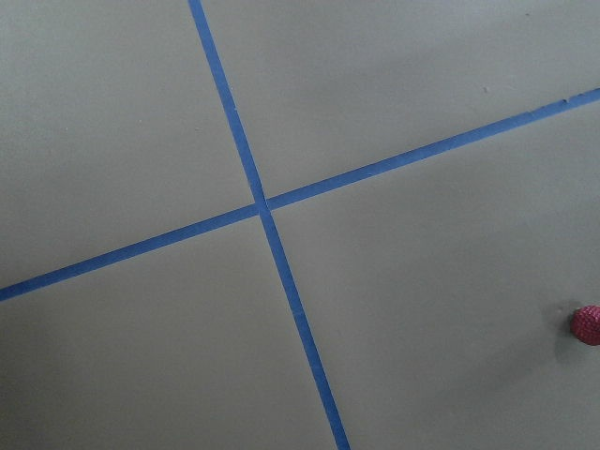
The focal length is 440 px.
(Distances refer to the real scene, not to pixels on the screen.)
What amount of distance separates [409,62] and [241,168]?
16.4 centimetres

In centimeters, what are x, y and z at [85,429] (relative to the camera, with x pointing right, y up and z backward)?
(-17.7, -16.7, -35.9)

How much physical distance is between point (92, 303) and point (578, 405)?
1.346 feet

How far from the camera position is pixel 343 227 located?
360 millimetres

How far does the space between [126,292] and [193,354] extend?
7.6cm

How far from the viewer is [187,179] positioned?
36.1 cm

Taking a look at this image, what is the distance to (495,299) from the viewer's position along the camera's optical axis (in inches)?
14.11

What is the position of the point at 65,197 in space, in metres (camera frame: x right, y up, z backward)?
(-0.195, 0.025, -0.361)

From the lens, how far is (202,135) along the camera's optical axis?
361 millimetres

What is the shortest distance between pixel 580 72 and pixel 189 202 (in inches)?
13.44

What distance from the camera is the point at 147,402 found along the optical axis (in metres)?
0.359

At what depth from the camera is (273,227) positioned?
1.183 ft

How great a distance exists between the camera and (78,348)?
14.16 inches

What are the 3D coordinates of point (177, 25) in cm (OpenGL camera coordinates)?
(-10.2, 16.8, -36.2)

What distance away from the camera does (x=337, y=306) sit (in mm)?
359

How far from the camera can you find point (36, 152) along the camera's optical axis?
0.362 m

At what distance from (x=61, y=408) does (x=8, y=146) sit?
0.222 metres

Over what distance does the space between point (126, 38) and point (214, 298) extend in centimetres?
22.8
